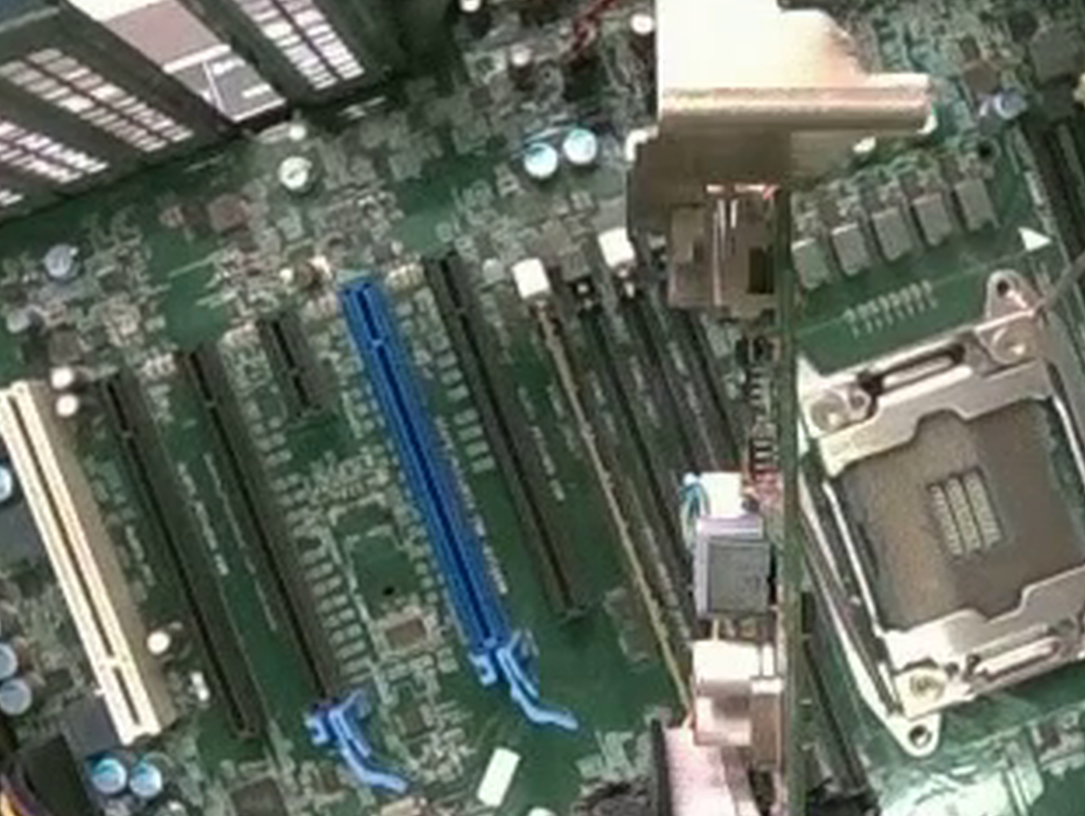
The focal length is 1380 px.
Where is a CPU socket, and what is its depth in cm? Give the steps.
Pixel: (981, 555)
Edges: (903, 350), (1027, 678)
Apparent size = √((1027 − 903)² + (678 − 350)²) = 351 px
Physical size ≈ 8.4 cm
Distance = focal length × physical size ÷ apparent size = 1380 × 8.4 ÷ 351 = 33.0 cm
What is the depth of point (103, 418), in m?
0.321
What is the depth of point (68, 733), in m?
0.325
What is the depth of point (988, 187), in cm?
32.8
